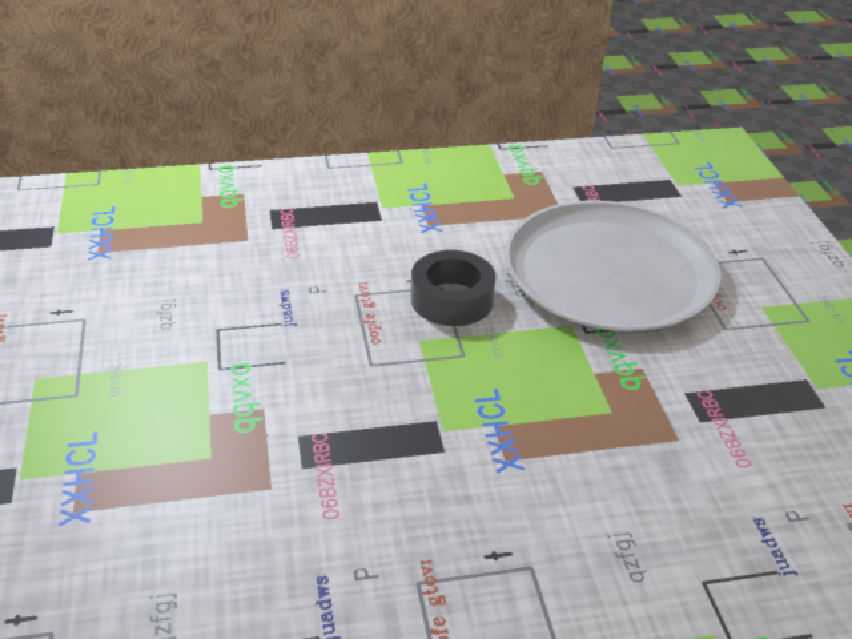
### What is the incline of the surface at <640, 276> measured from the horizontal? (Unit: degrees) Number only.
0

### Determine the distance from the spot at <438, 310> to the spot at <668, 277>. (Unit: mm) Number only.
152

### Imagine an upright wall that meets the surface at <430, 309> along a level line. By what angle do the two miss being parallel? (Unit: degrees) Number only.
0

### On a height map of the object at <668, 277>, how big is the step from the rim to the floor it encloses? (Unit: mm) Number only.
9

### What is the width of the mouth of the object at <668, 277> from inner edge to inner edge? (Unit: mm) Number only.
128

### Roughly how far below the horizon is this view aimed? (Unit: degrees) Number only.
40

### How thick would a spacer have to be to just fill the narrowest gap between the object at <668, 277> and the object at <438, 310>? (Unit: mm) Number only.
12

